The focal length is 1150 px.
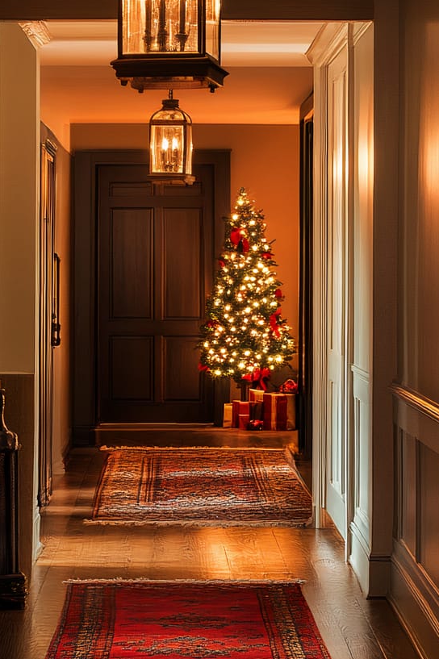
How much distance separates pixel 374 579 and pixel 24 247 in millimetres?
2446

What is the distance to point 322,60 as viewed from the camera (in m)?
6.96

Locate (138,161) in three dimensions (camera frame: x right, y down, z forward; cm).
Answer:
(-79, -164, 1124)

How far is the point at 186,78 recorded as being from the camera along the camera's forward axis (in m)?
2.60

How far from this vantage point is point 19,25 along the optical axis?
5794 millimetres

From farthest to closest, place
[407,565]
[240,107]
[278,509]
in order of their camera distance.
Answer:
1. [240,107]
2. [278,509]
3. [407,565]

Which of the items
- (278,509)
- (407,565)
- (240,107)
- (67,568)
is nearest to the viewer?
(407,565)

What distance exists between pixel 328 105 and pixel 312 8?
1.80 meters

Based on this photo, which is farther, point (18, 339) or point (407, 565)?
point (18, 339)

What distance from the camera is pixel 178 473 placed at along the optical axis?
863 cm

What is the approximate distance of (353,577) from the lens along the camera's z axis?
571cm

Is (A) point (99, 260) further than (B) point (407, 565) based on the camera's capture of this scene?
Yes

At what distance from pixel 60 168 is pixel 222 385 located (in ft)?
8.95

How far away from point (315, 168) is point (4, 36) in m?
2.23

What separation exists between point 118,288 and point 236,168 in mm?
1656

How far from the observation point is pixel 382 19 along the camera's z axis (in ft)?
16.9

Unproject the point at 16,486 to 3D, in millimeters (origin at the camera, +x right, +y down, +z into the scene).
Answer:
(-893, 693, 5042)

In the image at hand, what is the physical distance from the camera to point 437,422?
4.27 metres

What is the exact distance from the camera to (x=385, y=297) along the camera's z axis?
5263mm

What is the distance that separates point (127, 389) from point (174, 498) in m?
3.75

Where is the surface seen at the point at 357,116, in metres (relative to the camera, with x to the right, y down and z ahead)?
(0.69, -1.07, 5.83)

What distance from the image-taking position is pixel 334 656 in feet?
14.7
